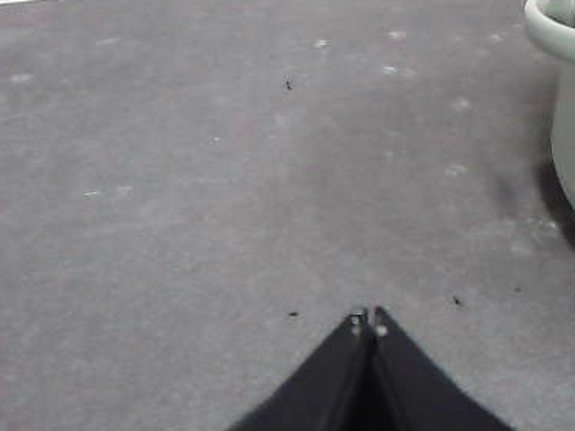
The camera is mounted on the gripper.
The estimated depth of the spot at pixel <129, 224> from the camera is 39 cm.
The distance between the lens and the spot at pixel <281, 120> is 47 cm.
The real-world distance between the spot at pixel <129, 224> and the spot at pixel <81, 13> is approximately 40 cm.
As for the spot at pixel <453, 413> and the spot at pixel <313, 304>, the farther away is the spot at pixel <313, 304>.
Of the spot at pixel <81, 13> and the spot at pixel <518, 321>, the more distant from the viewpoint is the spot at pixel <81, 13>.
